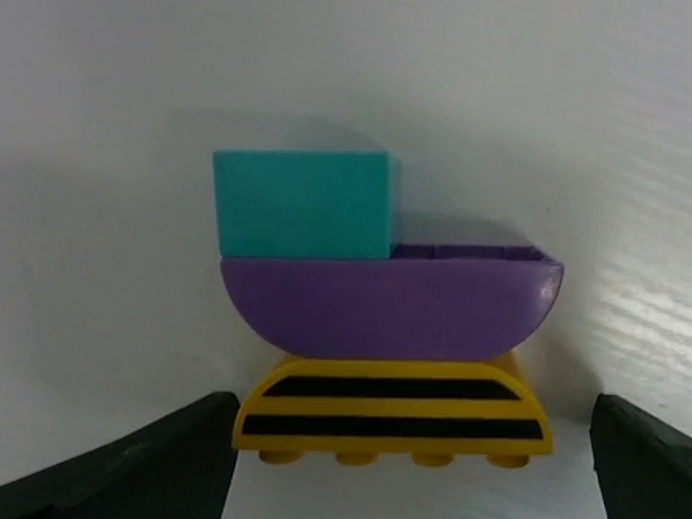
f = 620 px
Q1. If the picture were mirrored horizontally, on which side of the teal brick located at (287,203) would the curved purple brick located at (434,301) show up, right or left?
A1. Left

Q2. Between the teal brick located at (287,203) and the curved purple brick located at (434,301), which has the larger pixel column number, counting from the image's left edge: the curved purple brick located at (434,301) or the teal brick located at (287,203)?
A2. The curved purple brick

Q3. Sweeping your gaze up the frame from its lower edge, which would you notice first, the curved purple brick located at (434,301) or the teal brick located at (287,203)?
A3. The curved purple brick

